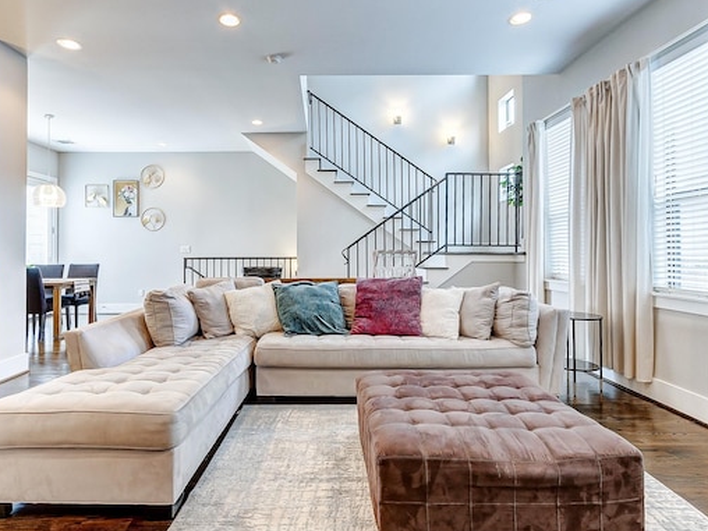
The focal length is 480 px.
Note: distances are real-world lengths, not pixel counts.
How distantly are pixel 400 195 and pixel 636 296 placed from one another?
16.2 ft

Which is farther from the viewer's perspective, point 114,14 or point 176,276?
point 176,276

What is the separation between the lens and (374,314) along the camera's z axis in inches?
144

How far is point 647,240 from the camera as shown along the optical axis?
3527mm

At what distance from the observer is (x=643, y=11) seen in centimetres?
360

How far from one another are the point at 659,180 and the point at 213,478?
352 centimetres

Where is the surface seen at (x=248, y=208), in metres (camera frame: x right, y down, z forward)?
(-1.97, -1.07, 8.88)

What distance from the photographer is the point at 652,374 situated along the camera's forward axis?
11.6 ft

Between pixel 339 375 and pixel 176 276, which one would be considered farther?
pixel 176 276

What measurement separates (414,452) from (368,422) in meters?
0.36

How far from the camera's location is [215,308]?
11.7 feet

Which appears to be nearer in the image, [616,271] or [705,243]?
[705,243]

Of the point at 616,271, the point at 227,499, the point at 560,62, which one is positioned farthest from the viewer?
the point at 560,62

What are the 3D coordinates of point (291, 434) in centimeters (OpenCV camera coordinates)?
(-36, 98, 277)

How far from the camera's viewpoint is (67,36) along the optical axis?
3.93 m

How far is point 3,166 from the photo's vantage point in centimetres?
403

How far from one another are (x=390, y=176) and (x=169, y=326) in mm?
5693

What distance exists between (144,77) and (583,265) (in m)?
4.71

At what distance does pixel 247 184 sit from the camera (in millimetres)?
8879

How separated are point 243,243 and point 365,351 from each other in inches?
238

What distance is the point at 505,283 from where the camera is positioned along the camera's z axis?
20.3ft

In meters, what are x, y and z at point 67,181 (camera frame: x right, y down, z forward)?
(-5.37, -1.57, 8.80)

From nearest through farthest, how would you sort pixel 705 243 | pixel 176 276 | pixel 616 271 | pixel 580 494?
pixel 580 494 < pixel 705 243 < pixel 616 271 < pixel 176 276
